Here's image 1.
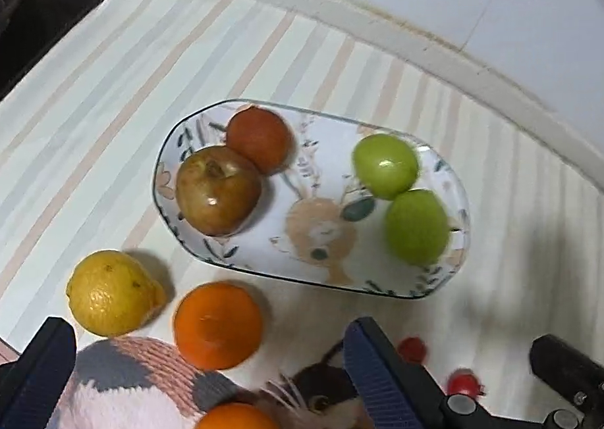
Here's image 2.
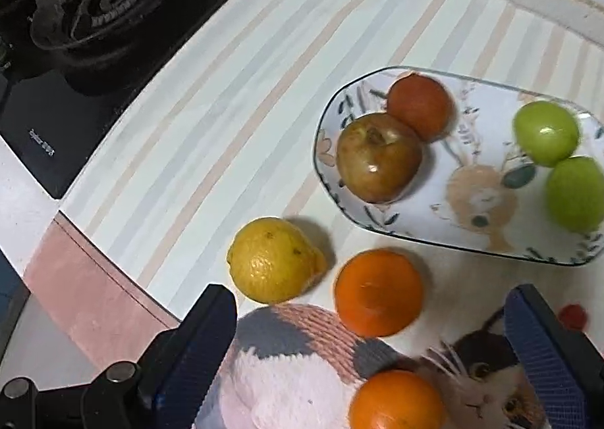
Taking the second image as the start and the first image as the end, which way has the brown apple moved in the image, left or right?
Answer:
left
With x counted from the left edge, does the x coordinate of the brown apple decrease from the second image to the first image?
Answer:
yes
